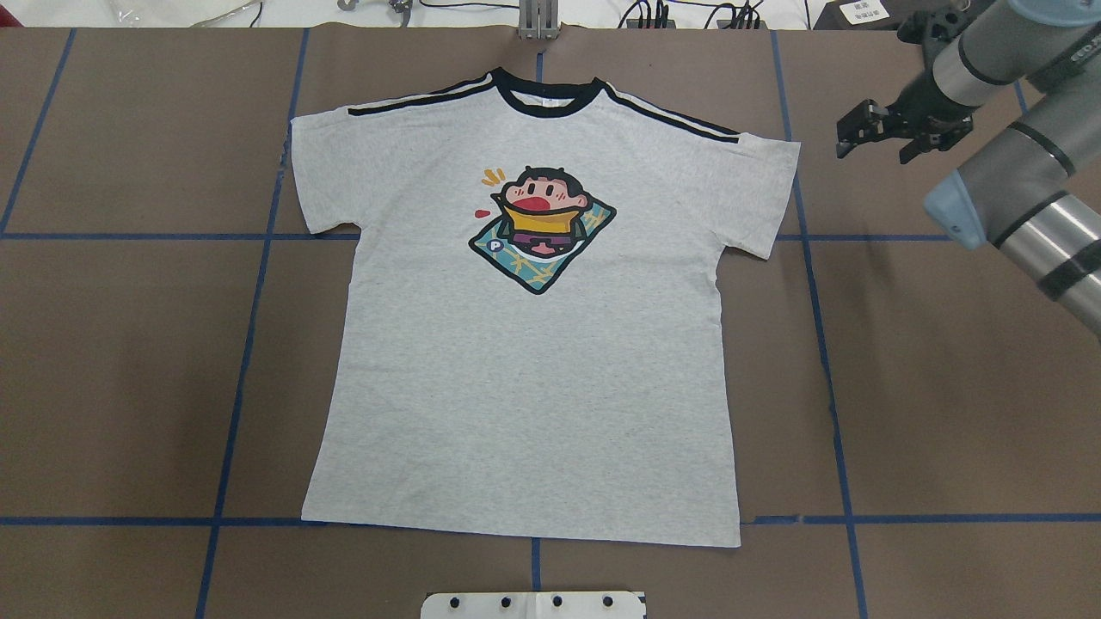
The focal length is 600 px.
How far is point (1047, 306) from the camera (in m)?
0.867
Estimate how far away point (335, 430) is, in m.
0.791
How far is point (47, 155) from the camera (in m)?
0.936
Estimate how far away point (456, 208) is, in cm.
90.8
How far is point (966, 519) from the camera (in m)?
0.764
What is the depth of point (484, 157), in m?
0.941
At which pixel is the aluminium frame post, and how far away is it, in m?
(538, 19), 0.992 m
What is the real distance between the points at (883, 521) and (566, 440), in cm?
41.4
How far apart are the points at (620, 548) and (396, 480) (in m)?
0.296
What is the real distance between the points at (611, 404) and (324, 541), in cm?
39.9
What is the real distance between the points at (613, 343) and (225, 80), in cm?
77.0
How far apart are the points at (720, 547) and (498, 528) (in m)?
0.276
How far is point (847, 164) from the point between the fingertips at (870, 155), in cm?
12.3
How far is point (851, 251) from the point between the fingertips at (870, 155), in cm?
14.3
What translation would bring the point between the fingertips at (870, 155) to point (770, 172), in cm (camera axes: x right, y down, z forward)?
-9.7, -0.2, 11.5
